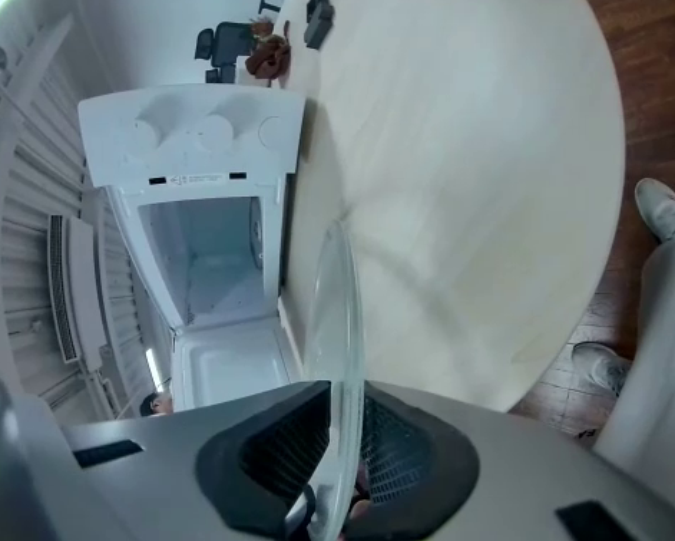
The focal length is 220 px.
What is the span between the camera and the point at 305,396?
0.282ft

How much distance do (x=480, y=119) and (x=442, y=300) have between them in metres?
0.09

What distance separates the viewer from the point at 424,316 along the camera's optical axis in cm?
12.4

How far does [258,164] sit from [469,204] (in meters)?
0.23

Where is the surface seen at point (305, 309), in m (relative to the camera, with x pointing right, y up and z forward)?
(-0.050, -0.062, 0.340)

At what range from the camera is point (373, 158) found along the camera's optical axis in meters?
0.15

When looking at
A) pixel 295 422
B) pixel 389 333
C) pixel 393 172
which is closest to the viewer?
pixel 295 422

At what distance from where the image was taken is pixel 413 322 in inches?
5.28

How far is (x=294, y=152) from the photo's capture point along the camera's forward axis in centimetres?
24.2

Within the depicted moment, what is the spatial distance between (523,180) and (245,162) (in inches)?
10.15

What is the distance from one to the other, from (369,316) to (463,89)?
167 millimetres

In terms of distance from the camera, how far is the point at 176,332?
0.39 meters

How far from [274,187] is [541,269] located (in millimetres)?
307

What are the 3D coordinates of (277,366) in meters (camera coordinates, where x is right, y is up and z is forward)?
(-0.120, -0.190, 0.400)

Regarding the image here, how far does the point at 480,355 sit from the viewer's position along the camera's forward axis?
0.09 metres

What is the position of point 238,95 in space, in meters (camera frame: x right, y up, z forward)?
(-0.098, 0.175, 0.172)

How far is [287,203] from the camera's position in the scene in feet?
1.14

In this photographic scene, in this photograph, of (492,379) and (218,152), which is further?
(218,152)

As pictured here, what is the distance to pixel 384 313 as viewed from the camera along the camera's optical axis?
0.526 feet

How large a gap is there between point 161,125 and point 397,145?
221 mm

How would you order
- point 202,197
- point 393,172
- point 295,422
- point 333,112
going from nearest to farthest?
1. point 295,422
2. point 393,172
3. point 333,112
4. point 202,197

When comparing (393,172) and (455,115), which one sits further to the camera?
(393,172)

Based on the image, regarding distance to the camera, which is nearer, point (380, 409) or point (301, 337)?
point (380, 409)
